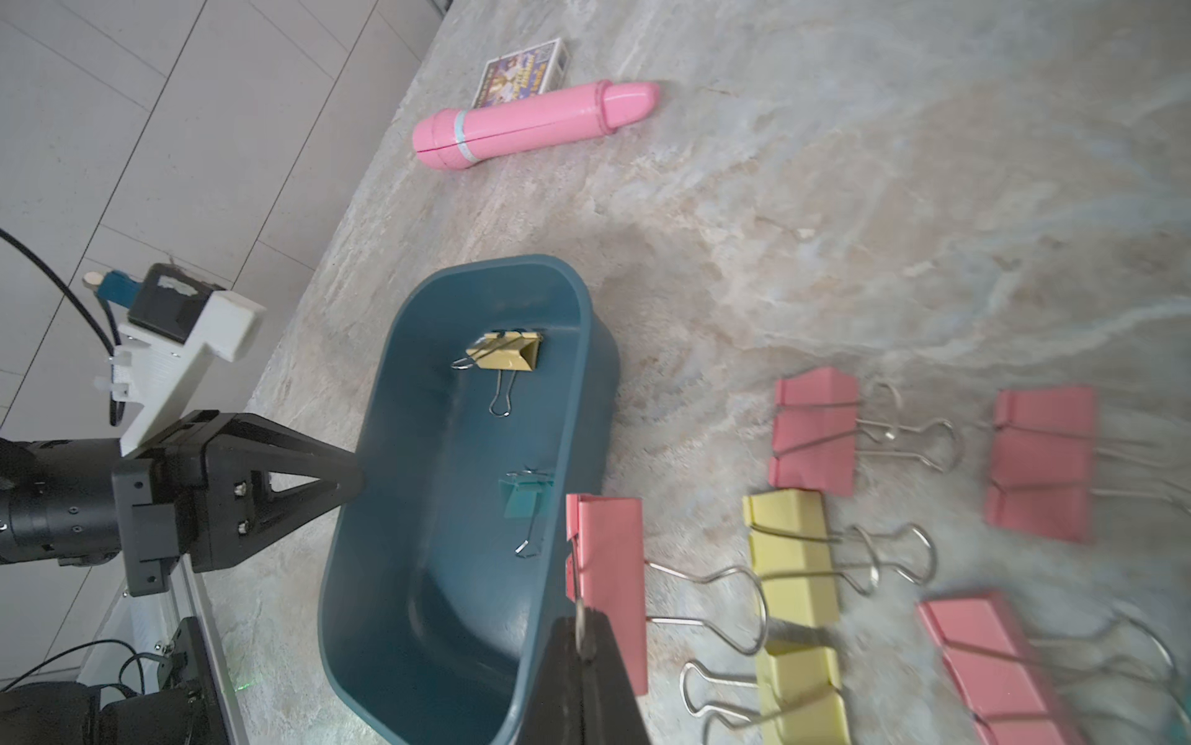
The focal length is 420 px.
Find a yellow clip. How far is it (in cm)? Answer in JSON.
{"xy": [506, 350], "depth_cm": 28.8}
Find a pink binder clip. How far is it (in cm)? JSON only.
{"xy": [816, 423], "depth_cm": 18.3}
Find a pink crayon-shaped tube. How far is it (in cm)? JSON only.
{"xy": [461, 138], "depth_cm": 35.9}
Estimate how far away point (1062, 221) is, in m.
0.174
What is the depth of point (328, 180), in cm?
56.5
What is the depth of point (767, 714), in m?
0.167
